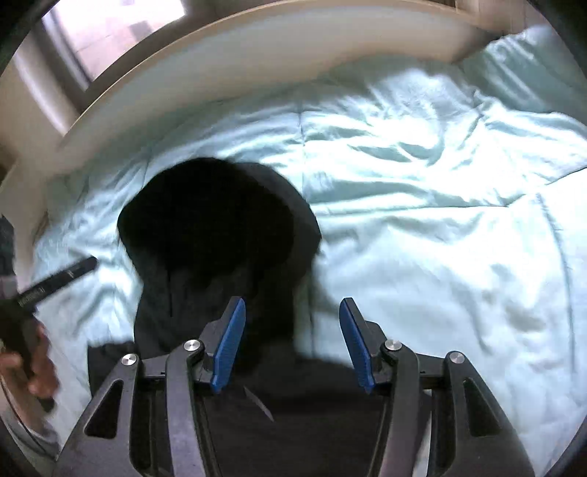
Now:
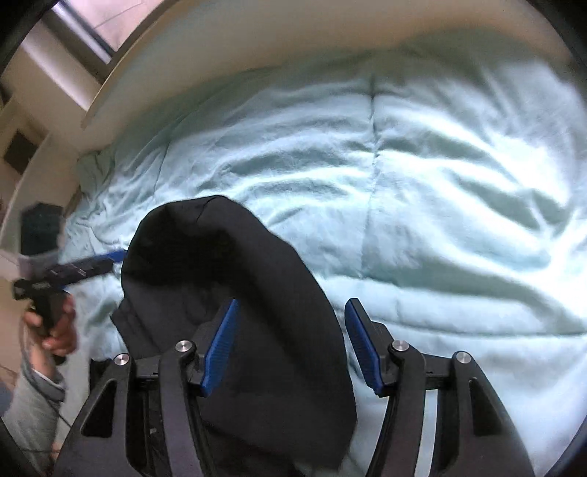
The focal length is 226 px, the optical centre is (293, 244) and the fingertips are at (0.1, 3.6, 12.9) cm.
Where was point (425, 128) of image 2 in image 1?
[330, 125]
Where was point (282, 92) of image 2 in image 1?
[241, 115]
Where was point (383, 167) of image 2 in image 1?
[309, 150]
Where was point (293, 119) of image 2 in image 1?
[251, 131]
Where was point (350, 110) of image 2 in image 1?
[286, 122]
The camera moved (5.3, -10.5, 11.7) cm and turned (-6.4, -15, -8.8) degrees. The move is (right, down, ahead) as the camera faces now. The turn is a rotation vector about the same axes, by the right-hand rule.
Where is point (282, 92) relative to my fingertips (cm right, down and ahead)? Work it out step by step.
In image 1: (241, 115)
Lens distortion: too large to triangulate
Depth by eye: about 25.0 cm
Right of the camera: about -1.4 cm
Down from the camera: about -20.1 cm
Offset = (right, down, depth) - fingertips = (-1.4, -20.1, 25.0) - (0.1, 3.6, 12.9) = (-1.5, -23.7, 12.1) cm
Is that point where the fingertips would close? no
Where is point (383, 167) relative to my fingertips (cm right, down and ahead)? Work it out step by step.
In image 1: (309, 150)
Lens distortion: too large to triangulate
Depth by eye: about 17.3 cm
Right of the camera: about 7.6 cm
Down from the camera: about -6.5 cm
Offset = (right, down, depth) - fingertips = (7.6, -6.5, 17.3) - (0.1, 3.6, 12.9) = (7.5, -10.1, 4.4) cm
Is that point where the fingertips would close? no
